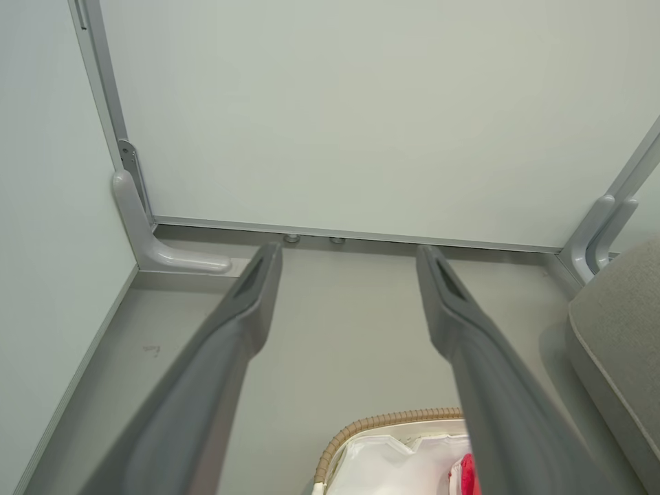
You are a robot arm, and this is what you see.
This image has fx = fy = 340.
camera-to-point at <625, 276> distance: 48 cm
far object the point at <455, 421> vs the point at <482, 172>: The point at <482, 172>
the point at <350, 127> depth beyond the point at <5, 229>: 27 cm
Distance (the point at <350, 127>, the point at <397, 153>): 10 cm
Euclidean distance the point at <5, 229> to the point at <455, 421>: 50 cm
the point at <397, 153> distance from viewpoint: 61 cm
distance camera to the point at <634, 438>: 45 cm
